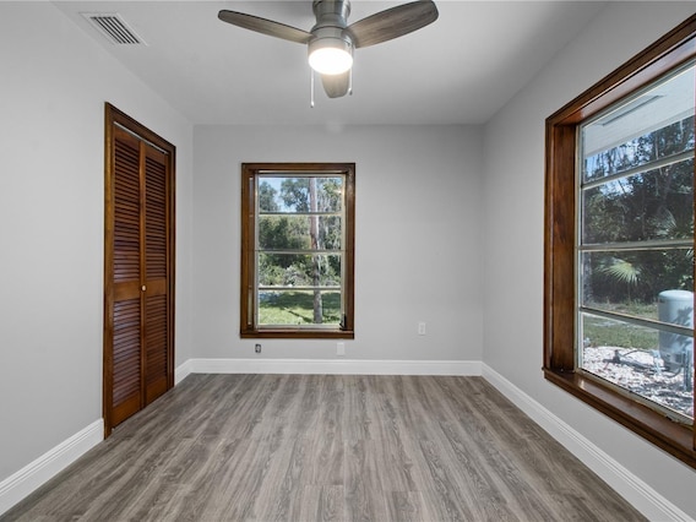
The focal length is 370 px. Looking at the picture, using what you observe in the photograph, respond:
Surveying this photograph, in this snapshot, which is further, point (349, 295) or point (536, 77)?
point (349, 295)

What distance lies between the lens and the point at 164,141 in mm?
3341

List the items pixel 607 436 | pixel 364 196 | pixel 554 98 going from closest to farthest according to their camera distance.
pixel 607 436 → pixel 554 98 → pixel 364 196

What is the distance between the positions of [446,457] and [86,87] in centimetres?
324

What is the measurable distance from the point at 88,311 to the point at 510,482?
2.71 m

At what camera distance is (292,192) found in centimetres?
407

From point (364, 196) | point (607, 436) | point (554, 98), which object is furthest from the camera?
point (364, 196)

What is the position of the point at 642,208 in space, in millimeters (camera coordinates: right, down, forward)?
(1586, -281, 2027)

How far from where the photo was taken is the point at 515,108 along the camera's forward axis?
3211mm

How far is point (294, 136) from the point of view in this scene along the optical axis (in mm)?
3932

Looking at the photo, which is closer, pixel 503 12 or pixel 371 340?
pixel 503 12

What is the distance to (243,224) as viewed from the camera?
3940mm

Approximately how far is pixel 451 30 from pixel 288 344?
3.12 m

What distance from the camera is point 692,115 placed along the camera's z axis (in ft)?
5.65

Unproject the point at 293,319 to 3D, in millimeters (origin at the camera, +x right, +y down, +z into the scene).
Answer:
(-601, 640, 4094)

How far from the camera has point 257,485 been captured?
2.00 m

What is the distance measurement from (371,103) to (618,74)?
187cm

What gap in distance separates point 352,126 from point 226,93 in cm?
133

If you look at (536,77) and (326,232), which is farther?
(326,232)

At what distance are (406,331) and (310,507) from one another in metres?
2.33

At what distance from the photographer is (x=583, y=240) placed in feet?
8.29

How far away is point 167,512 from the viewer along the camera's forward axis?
69.9 inches

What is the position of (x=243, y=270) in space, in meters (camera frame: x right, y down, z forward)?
(-1.11, 0.10, 3.94)
